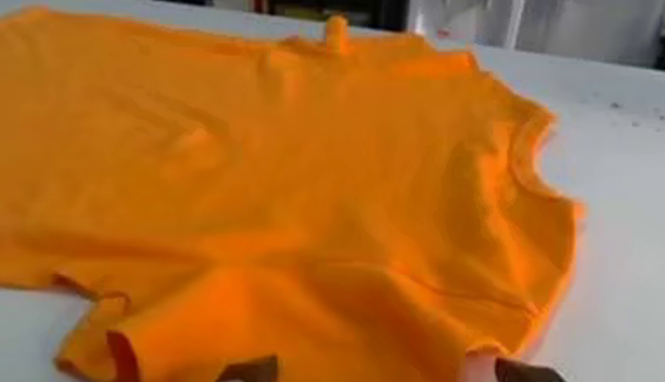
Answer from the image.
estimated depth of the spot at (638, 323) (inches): 10
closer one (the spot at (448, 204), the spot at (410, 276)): spot at (410, 276)
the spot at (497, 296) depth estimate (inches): 10
